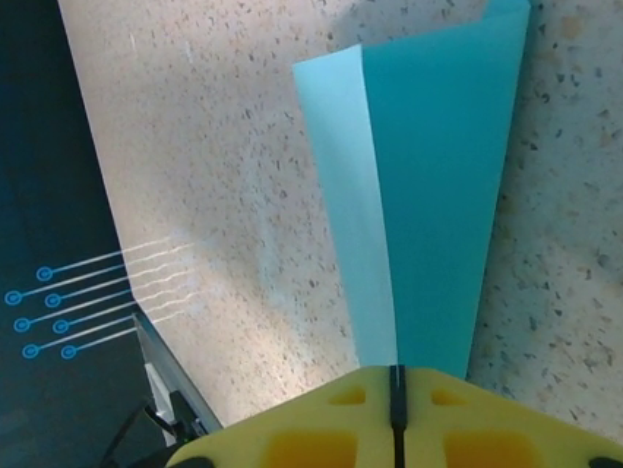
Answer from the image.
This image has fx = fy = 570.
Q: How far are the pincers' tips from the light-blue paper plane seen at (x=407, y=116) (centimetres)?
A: The gap is 5.1 cm.
